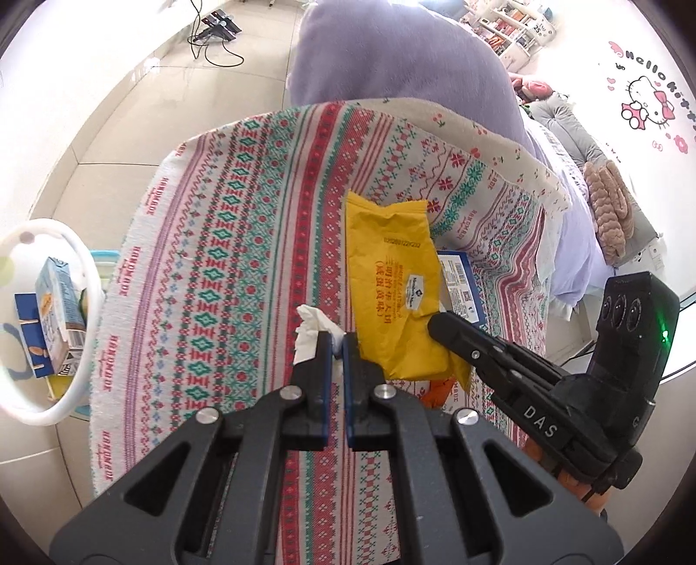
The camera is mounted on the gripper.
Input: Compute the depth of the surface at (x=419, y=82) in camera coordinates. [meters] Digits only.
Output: 0.181
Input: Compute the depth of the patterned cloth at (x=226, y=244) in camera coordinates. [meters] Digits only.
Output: 0.199
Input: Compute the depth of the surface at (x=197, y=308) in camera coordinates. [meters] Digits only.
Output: 0.171
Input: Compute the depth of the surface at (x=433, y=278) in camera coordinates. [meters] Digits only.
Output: 0.186
